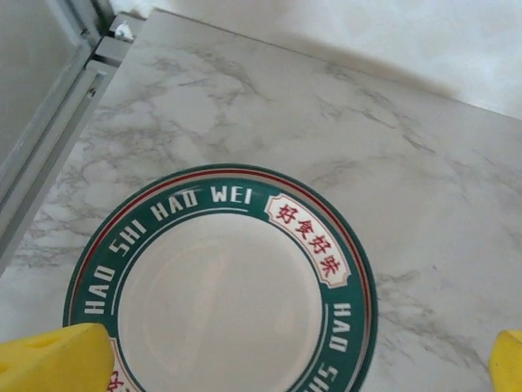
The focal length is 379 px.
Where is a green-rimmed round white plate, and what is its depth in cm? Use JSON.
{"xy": [223, 308], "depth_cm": 24.6}
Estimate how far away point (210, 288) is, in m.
0.25
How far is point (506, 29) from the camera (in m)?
0.27
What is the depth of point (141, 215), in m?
0.25
